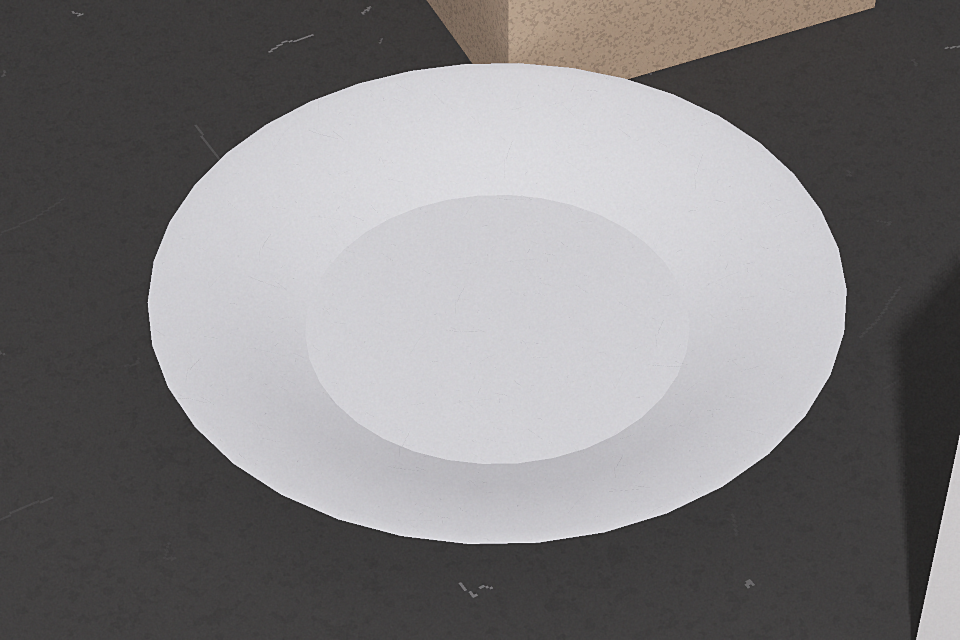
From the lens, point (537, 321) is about 516 millimeters away.
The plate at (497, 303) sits 521 millimeters from the camera.
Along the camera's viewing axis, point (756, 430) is 471 millimeters out.
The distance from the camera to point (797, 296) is 504 millimeters.
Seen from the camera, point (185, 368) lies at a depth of 486 millimeters.
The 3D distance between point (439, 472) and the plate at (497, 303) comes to 60 millimeters.
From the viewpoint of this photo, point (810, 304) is 500 millimeters away.
